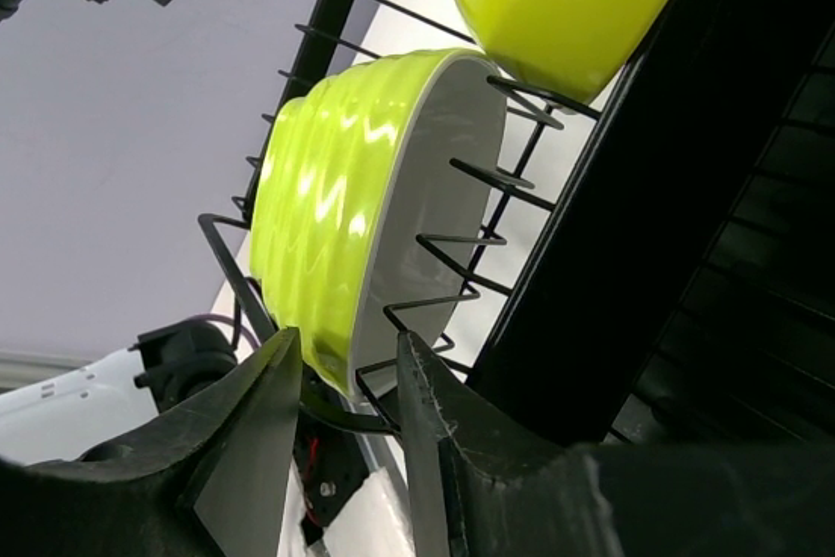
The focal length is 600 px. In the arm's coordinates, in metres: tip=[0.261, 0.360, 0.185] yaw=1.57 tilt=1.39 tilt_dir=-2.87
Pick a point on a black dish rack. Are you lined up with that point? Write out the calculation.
Black dish rack: at (726, 329)
Where the gripper would land if lowered vertically: (349, 343)
Error right in the picture ~ 0.018 m
Error up in the picture ~ 0.022 m
Picture right, in the arm's axes = (cos(yaw), sin(yaw)) = (cos(1.57), sin(1.57)) = (0.001, 1.000)
Picture up, in the arm's axes = (-sin(yaw), cos(yaw)) = (-1.000, 0.001)
Move = error right * picture right + error up * picture up = 0.018 * (0.001, 1.000) + 0.022 * (-1.000, 0.001) = (-0.022, 0.018) m
Goal = tip + move = (0.261, 0.360) + (-0.022, 0.018) = (0.239, 0.378) m
Length of the move = sqrt((-0.022)**2 + 0.018**2) = 0.028 m
Lined up (within 0.02 m)? 0.028 >= 0.02, so no
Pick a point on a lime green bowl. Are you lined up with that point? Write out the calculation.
Lime green bowl: at (360, 177)
Where the gripper would land if lowered vertically: (349, 343)
Error right in the picture ~ 0.022 m
Error up in the picture ~ 0.033 m
Picture right, in the arm's axes = (cos(yaw), sin(yaw)) = (cos(1.57), sin(1.57)) = (0.001, 1.000)
Picture up, in the arm's axes = (-sin(yaw), cos(yaw)) = (-1.000, 0.001)
Move = error right * picture right + error up * picture up = 0.022 * (0.001, 1.000) + 0.033 * (-1.000, 0.001) = (-0.033, 0.022) m
Goal = tip + move = (0.261, 0.360) + (-0.033, 0.022) = (0.228, 0.382) m
Length of the move = sqrt((-0.033)**2 + 0.022**2) = 0.040 m
Lined up (within 0.02 m)? 0.040 >= 0.02, so no
